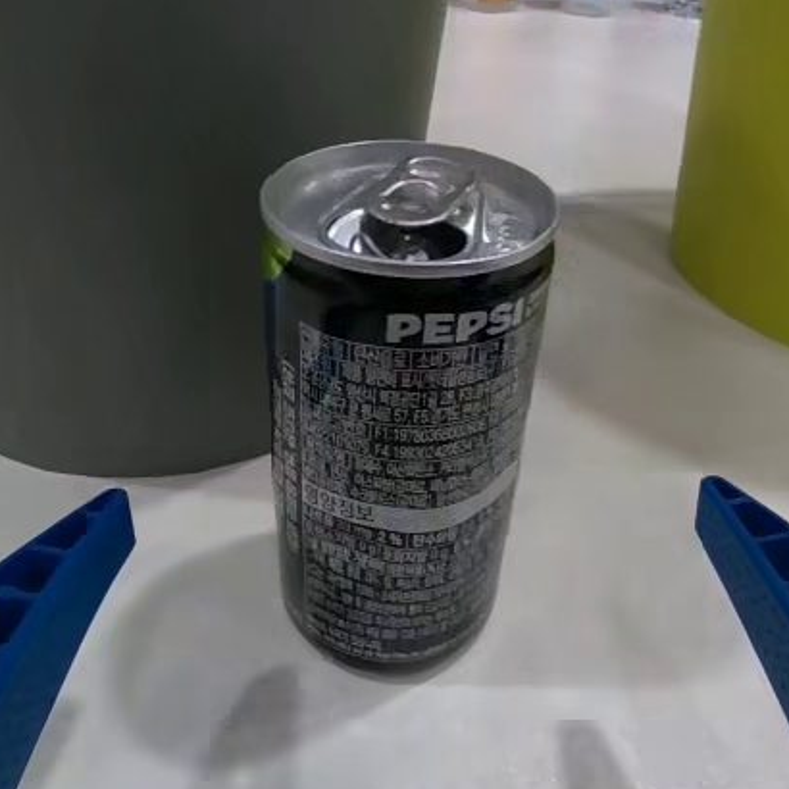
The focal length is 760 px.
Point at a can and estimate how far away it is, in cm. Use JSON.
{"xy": [405, 324], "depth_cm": 11.6}
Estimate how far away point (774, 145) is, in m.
0.264
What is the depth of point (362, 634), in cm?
15.6
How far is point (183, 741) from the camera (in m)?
0.149
